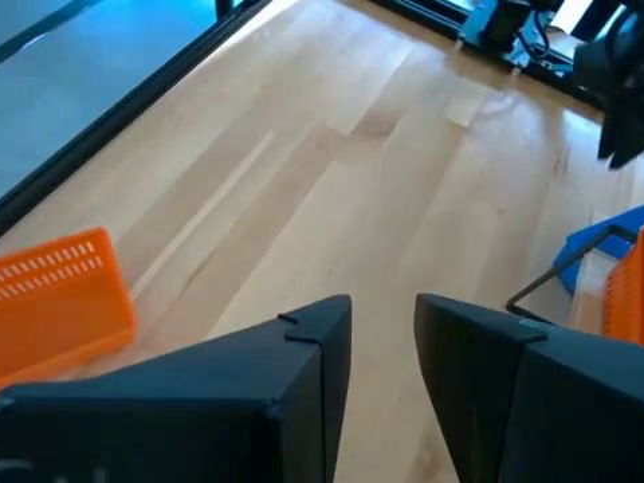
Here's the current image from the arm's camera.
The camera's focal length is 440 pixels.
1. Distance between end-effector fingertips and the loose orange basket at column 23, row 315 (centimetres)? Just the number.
42.6
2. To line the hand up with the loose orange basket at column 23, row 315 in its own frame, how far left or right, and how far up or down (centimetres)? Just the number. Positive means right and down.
[-30.7, 14.4]
